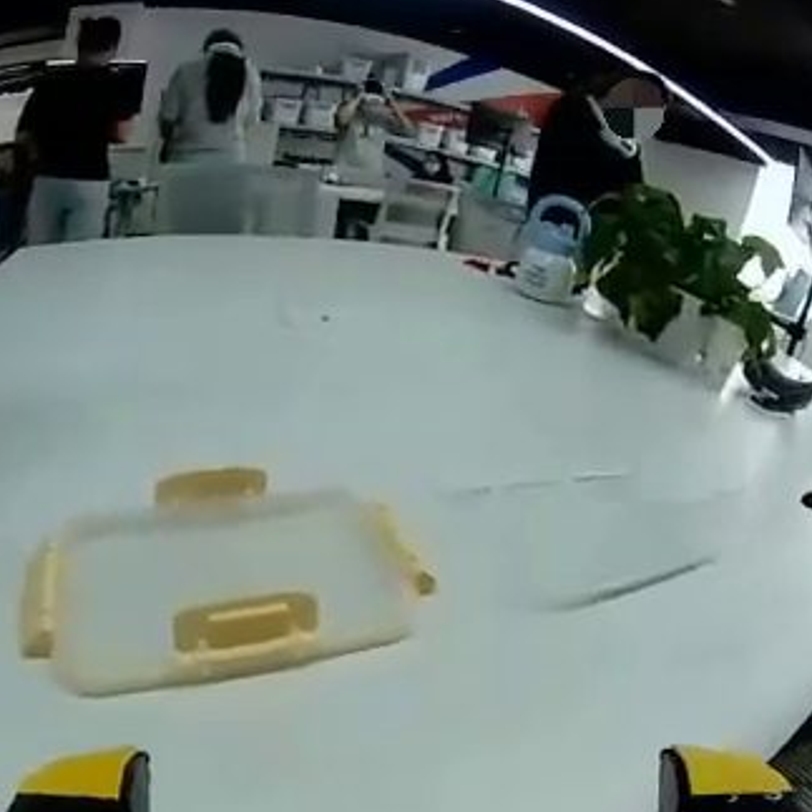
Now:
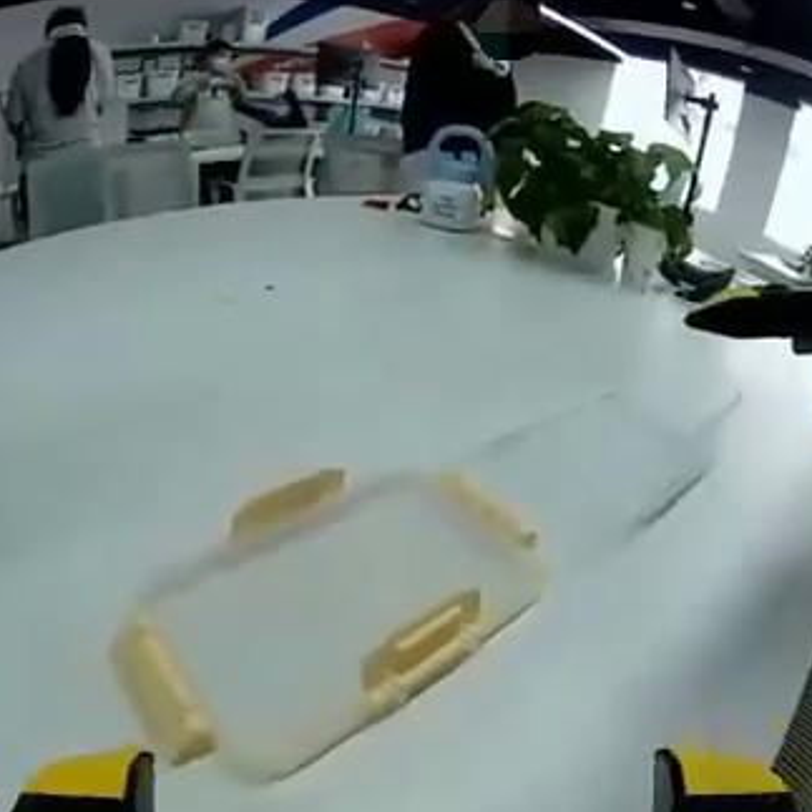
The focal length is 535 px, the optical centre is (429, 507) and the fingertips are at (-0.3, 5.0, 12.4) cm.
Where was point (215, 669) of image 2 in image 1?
[87, 600]
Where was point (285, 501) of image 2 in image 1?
[204, 487]
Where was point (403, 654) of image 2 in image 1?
[213, 627]
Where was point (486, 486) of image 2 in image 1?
[404, 523]
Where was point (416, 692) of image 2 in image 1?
[232, 674]
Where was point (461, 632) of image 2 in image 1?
[291, 633]
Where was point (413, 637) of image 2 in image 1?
[226, 615]
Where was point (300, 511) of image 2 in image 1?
[227, 502]
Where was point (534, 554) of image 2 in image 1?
[423, 596]
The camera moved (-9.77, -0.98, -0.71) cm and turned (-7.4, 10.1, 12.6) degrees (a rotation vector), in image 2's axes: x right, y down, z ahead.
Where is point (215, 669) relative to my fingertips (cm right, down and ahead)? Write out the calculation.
Match in image 1: (87, 600)
Lens distortion: too large to triangulate
Estimated depth ≈ 19.9 cm
Right of the camera ≈ -8.8 cm
Down from the camera ≈ 6.6 cm
From the fingertips = (right, down, depth) − fingertips = (-8.8, 6.6, 19.9) − (-0.3, 5.0, 12.4) = (-8.5, 1.6, 7.5) cm
Would the fingertips close on that exact spot? no
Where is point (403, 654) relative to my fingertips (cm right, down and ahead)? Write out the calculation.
Match in image 1: (213, 627)
Lens distortion: noticeable, but triangulation still works here
Corrected for the turn = (213, 627) rotated by (7.4, -10.1, -12.6) degrees = (129, 621)
Parallax in x = 129 − 403 = -274 px
Pixels from centre = 129 − 429 = -300 px
Depth = (focal length × move right − pixels from centre × move ahead) ÷ parallax = (535 × (-9.77) − (-300) × (-0.71)) ÷ (-274) = (-5226.95 − 213) ÷ (-274) = -5439.95 ÷ (-274) = 19.9 cm
Right of the camera = (x − centre x) × depth ÷ focal length = (403 − 429) × 19.9 ÷ 535 = -1.0 cm
Down from the camera = (y − centre y) × depth ÷ focal length = (654 − 507) × 19.9 ÷ 535 = 5.5 cm
From the fingertips = (right, down, depth) − fingertips = (-1.0, 5.5, 19.9) − (-0.3, 5.0, 12.4) = (-0.7, 0.5, 7.5) cm
Would the fingertips close on that exact spot? no
